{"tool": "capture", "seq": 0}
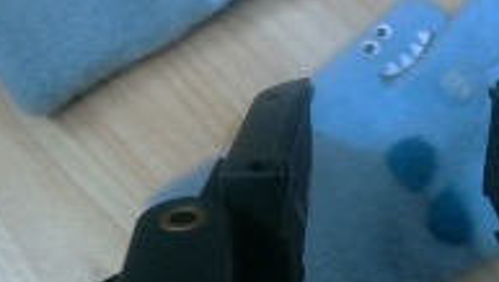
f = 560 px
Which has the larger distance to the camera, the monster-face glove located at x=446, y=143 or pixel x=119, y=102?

pixel x=119, y=102

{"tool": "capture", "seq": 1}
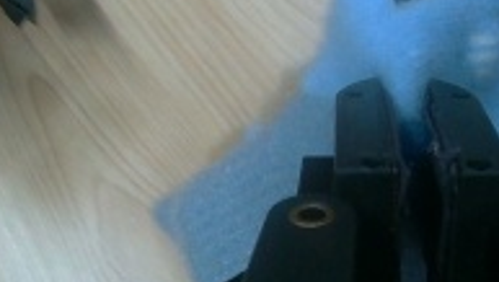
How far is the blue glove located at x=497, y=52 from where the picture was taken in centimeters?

11.4

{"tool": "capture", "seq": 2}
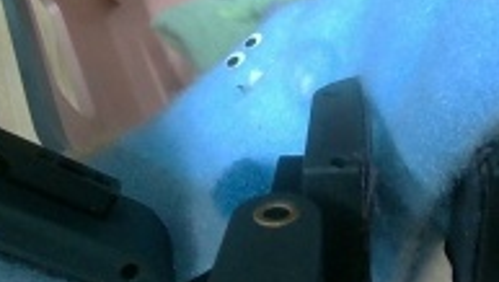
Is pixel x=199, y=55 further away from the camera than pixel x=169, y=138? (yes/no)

Yes

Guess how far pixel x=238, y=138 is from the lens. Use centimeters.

10.9

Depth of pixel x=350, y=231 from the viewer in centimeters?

7.4

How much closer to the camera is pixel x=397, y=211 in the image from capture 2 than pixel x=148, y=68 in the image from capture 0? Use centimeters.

9.9

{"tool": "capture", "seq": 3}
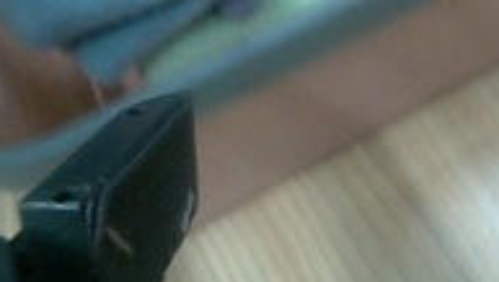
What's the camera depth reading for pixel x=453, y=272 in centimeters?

18.2

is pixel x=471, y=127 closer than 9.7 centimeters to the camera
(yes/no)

No

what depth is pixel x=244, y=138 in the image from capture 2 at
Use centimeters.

10.8

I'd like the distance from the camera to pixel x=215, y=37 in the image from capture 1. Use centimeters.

25.1

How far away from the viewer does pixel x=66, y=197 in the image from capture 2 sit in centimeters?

9.3

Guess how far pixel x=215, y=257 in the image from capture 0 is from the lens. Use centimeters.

6.6

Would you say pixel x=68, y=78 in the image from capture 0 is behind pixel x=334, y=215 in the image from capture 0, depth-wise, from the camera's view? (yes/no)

Yes

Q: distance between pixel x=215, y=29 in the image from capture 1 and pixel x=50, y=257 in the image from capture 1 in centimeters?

11.2

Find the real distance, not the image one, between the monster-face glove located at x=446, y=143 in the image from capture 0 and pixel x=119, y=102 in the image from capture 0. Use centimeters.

9.9

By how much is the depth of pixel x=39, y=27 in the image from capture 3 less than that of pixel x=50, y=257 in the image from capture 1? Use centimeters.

5.1

